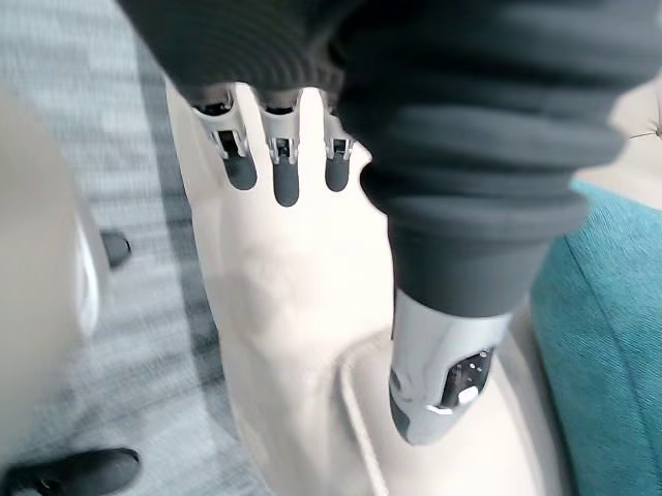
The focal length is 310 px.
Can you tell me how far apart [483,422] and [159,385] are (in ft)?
1.677

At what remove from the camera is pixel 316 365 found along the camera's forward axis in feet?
0.849

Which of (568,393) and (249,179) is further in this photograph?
(568,393)

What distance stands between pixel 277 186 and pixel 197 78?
0.312ft

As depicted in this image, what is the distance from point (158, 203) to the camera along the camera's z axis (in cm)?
58.4

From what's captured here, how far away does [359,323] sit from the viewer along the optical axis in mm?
260

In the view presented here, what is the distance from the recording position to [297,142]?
0.154 metres

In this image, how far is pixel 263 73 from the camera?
0.073m

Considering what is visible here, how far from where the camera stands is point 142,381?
51.2 cm

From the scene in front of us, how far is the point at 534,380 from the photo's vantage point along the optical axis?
258 mm

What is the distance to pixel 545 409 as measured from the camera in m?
0.247

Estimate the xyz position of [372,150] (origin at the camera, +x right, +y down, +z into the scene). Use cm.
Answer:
(0.6, -1.8, 5.5)

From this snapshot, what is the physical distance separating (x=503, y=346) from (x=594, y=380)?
6.8cm

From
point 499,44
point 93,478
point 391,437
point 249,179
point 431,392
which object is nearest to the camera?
point 499,44

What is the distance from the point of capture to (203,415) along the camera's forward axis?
54.9cm

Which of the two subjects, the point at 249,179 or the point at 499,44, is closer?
the point at 499,44

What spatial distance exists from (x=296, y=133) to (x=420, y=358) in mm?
118

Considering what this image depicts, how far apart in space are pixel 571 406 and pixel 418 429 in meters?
0.231

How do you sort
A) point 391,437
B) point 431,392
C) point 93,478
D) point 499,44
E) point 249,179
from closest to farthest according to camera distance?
point 499,44, point 431,392, point 249,179, point 391,437, point 93,478

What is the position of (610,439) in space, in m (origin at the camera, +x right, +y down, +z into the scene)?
(0.187, 0.127, 0.214)

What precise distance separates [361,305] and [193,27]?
223 mm

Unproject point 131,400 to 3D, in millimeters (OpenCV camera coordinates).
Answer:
(-331, 231, 501)

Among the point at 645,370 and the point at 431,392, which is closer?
the point at 431,392
